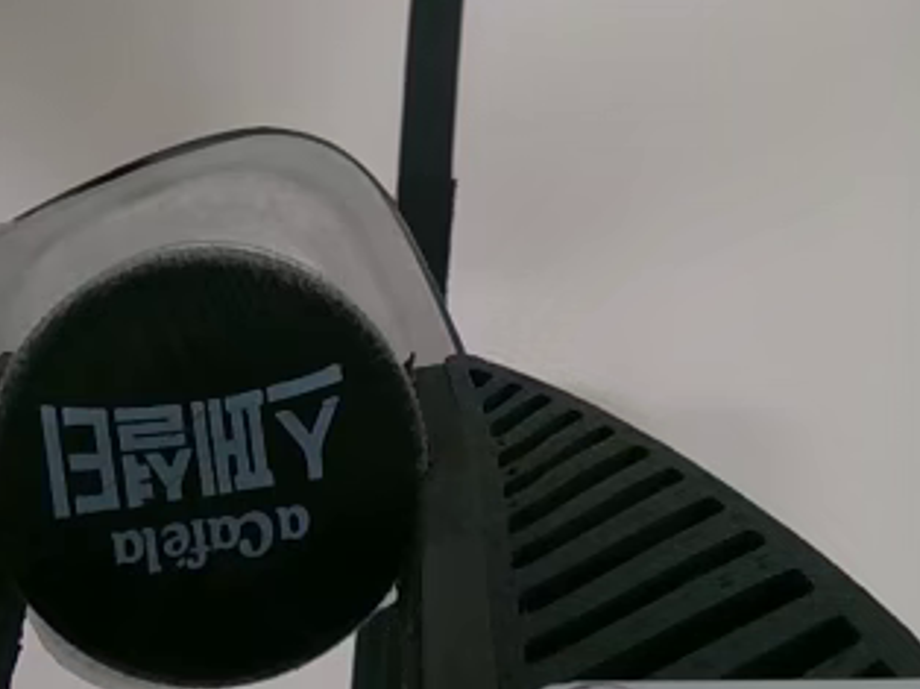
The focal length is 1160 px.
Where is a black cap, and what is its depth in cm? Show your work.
Location: (203, 432)
Edges: (23, 589), (389, 345)
Apparent size = √((389 − 23)² + (589 − 345)²) = 440 px
Actual size ≈ 3.7 cm
Distance from the camera = focal length × actual size ÷ apparent size = 1160 × 3.7 ÷ 440 = 9.8 cm
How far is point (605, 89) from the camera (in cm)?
39.6
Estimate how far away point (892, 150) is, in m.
0.405
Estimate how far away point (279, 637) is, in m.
0.098
